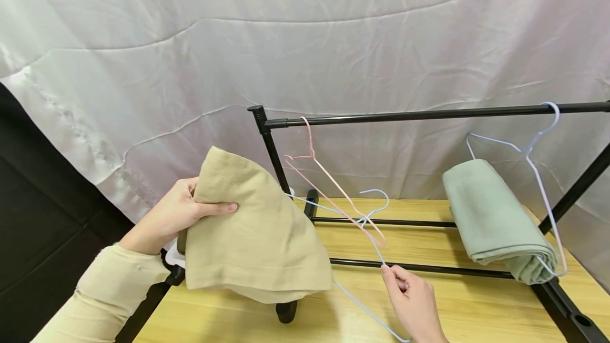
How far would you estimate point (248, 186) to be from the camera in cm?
36.3

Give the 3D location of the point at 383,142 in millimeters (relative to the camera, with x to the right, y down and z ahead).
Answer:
(233, -94, 665)

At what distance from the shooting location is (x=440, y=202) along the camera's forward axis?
0.770 m

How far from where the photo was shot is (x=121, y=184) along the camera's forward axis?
476 mm

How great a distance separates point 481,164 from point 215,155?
1.965ft

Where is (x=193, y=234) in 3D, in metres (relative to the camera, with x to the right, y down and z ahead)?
(-0.169, 0.107, 0.348)

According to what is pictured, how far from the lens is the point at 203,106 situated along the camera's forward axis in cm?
67.4

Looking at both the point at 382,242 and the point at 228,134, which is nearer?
the point at 382,242

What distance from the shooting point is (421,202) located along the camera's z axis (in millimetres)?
777

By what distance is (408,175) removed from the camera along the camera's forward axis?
2.391 feet

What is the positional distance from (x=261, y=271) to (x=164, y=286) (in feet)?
1.351

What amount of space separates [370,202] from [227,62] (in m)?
0.653

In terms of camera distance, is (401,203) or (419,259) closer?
(419,259)

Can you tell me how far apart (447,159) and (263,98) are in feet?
1.861

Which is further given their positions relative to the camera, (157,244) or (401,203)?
(401,203)

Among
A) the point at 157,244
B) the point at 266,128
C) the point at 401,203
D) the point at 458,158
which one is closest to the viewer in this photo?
the point at 157,244

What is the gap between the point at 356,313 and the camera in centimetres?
51.9

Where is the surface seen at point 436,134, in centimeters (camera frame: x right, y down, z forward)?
(36.1, -11.2, 62.1)

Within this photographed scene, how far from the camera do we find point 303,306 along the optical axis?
53.8cm

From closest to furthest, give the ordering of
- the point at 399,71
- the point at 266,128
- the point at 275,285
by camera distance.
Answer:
the point at 275,285
the point at 266,128
the point at 399,71

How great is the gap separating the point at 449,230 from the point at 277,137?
0.605m

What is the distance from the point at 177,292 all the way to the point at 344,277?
444 mm

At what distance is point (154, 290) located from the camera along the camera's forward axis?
1.946 feet
